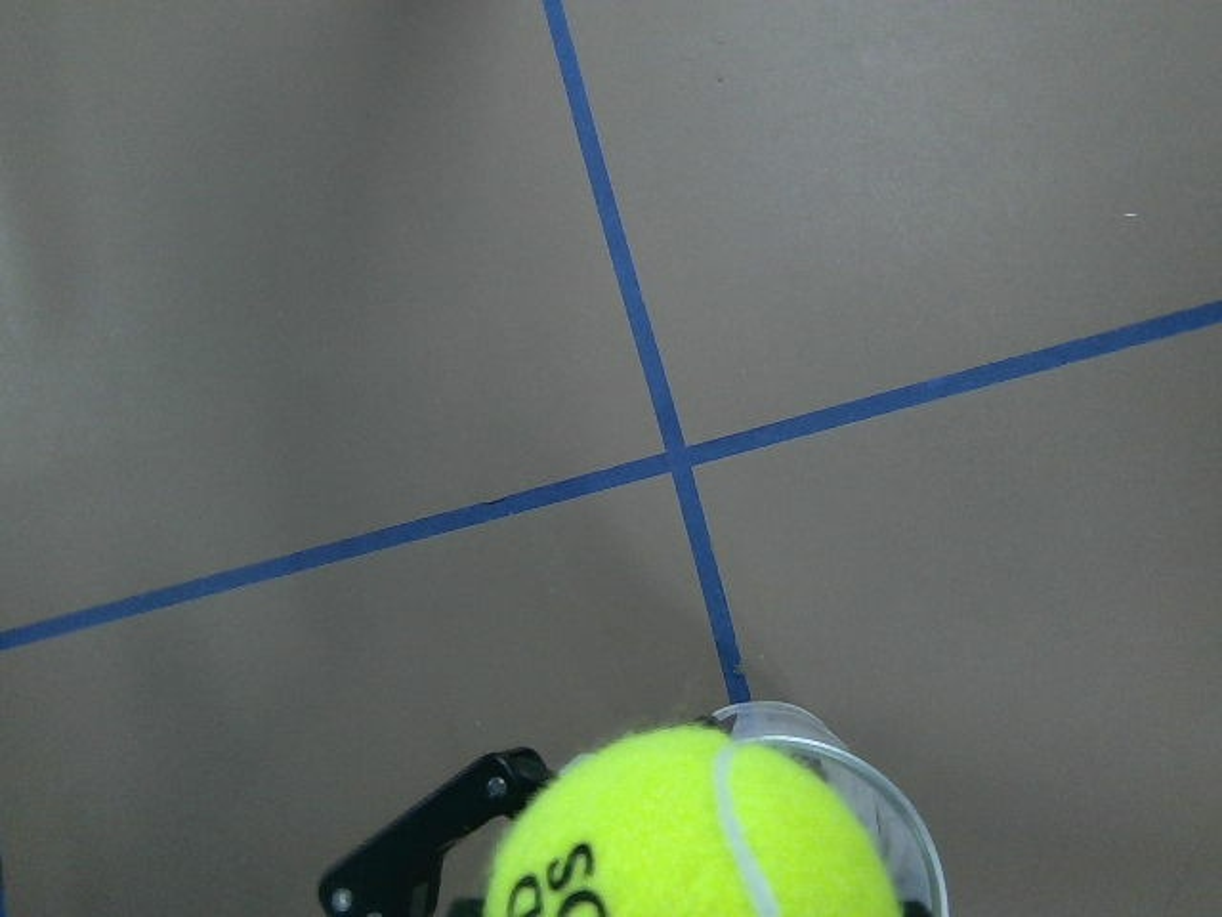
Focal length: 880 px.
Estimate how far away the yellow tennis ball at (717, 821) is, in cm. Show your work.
True span ≈ 5.7 cm
Edges: (516, 821), (858, 821)
Span in the image = 858 − 516 = 342 px
Distance from the camera = focal length × true span ÷ span in the image = 880 × 5.7 ÷ 342 = 14.7 cm
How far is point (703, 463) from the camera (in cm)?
43.0
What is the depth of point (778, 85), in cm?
45.0
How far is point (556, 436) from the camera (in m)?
0.44
